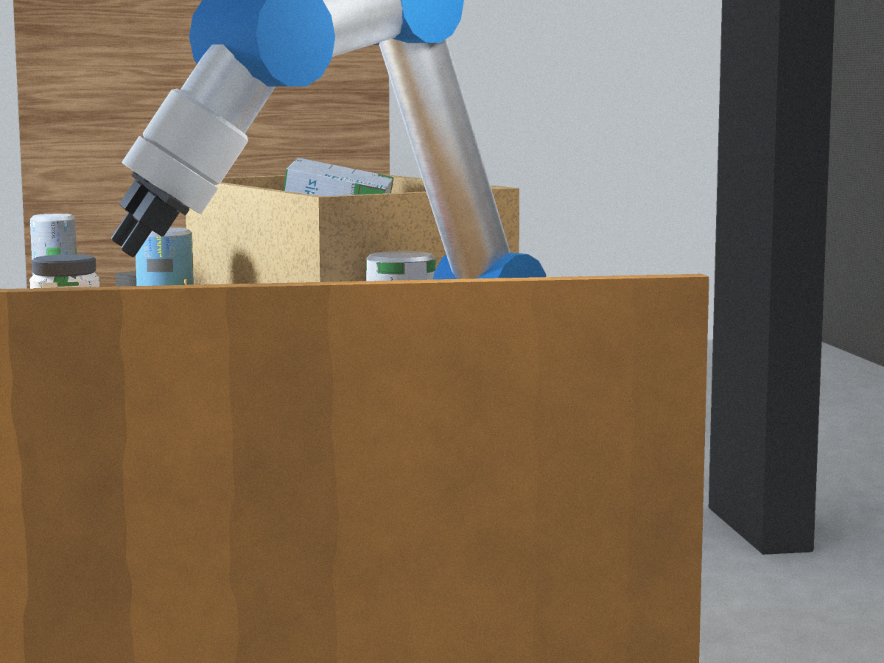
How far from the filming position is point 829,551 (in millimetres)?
3602

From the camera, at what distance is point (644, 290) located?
49.32 inches

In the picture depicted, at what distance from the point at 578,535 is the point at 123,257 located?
2137mm

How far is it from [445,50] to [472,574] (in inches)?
18.27

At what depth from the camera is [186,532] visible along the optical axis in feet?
4.031

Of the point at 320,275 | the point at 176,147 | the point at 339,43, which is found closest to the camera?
the point at 176,147

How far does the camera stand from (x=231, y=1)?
3.770ft

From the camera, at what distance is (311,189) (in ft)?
6.011

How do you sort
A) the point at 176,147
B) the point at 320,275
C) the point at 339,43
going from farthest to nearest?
the point at 320,275
the point at 339,43
the point at 176,147

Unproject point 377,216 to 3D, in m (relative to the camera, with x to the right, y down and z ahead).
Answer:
(-0.071, -0.127, 1.662)

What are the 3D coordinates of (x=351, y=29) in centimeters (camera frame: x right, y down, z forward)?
(-7.3, -24.6, 123.1)

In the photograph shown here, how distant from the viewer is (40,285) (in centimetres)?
143.5

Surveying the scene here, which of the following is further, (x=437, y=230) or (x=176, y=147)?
(x=437, y=230)

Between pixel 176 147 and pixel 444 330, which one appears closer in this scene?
pixel 176 147

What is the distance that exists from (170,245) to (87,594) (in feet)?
1.986

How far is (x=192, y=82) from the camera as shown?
3.778ft

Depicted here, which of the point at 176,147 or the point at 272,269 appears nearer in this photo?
the point at 176,147

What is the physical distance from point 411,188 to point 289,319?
2.474 feet

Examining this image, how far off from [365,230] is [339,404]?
1.504ft

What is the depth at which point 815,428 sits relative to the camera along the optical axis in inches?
139.49

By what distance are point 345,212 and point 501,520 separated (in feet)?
1.628

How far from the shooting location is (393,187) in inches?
77.99

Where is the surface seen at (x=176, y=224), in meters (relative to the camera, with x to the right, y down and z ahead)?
(-0.568, -0.229, 3.239)
